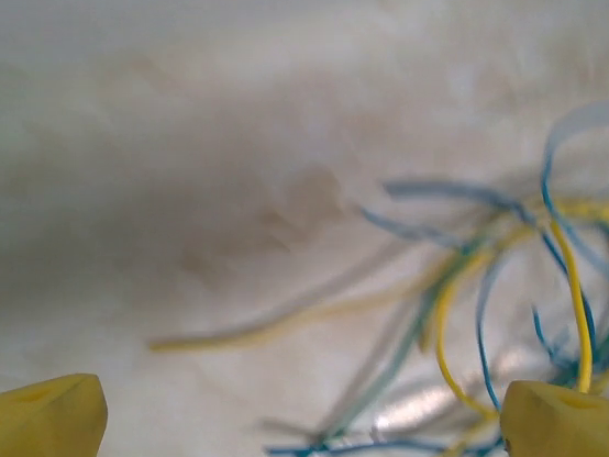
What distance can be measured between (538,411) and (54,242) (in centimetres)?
17.2

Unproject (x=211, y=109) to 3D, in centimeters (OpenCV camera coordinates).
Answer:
(-3.9, -5.0, 18.3)

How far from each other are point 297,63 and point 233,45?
28mm

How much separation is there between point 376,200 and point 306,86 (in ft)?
0.193

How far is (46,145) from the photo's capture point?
0.172 metres

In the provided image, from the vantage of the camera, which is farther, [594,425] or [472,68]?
[472,68]

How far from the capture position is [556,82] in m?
0.210

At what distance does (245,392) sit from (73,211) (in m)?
0.102

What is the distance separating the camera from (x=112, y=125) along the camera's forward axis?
177 mm

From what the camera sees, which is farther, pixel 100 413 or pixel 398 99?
pixel 398 99

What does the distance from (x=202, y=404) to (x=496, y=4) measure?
0.226 metres

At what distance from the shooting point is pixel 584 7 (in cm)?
21.5

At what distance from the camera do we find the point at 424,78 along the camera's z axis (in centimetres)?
20.0

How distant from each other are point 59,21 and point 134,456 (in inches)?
7.05

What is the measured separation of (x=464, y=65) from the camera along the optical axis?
0.667 ft

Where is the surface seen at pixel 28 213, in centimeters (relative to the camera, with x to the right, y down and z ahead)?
(-11.0, -0.6, 16.9)

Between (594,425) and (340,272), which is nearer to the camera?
(594,425)

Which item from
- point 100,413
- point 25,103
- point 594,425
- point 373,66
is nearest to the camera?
point 594,425

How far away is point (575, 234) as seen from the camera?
0.207 metres

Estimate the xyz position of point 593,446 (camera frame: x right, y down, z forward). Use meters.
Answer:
(0.045, 0.034, 0.066)

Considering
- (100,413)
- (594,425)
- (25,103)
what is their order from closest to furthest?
1. (594,425)
2. (100,413)
3. (25,103)

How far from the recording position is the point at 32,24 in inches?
6.85

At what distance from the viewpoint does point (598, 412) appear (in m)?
0.074
